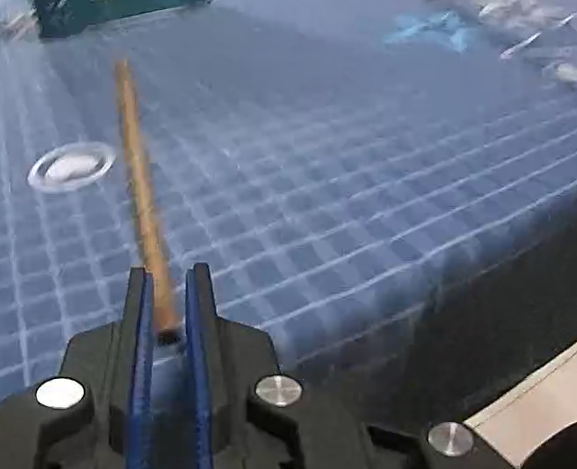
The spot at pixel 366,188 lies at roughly 19.0cm from the camera.
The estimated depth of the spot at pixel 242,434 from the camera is 8.0cm.
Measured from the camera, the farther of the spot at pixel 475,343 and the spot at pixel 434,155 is the spot at pixel 434,155.
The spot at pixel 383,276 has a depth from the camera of 15.4cm.
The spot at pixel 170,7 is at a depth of 40.1cm.
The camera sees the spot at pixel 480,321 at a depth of 17.0cm.
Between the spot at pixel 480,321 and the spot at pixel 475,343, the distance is 0.8cm.
